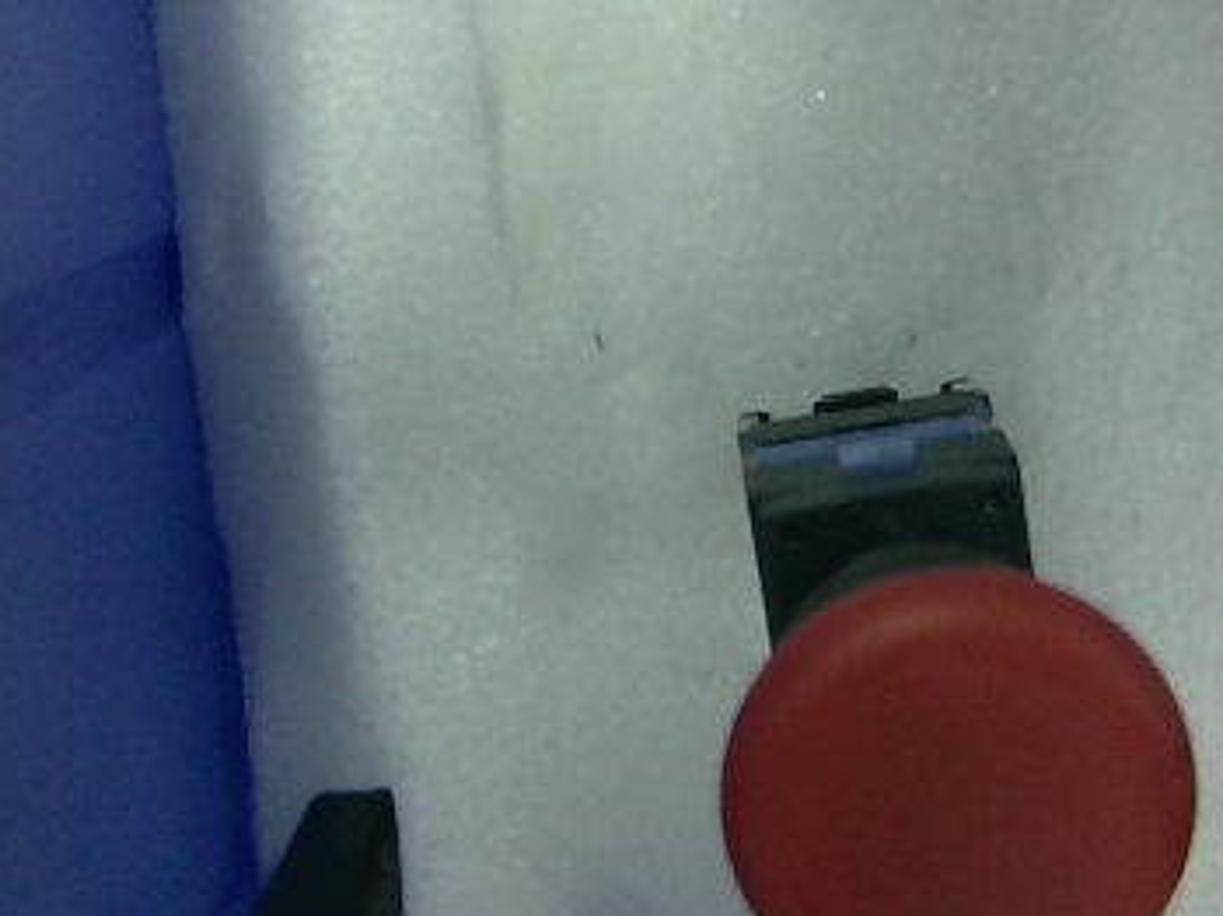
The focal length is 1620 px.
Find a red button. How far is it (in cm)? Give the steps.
Position in the image: (962, 784)
Opposite edges: (725, 795), (1193, 795)
Size in the image = 1193 - 725 = 468 px
Actual size: about 3.7 cm
Distance = focal length * actual size / size in the image = 1620 * 3.7 / 468 = 12.8 cm
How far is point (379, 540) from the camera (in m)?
0.20
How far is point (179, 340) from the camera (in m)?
0.20
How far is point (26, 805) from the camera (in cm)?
15.0
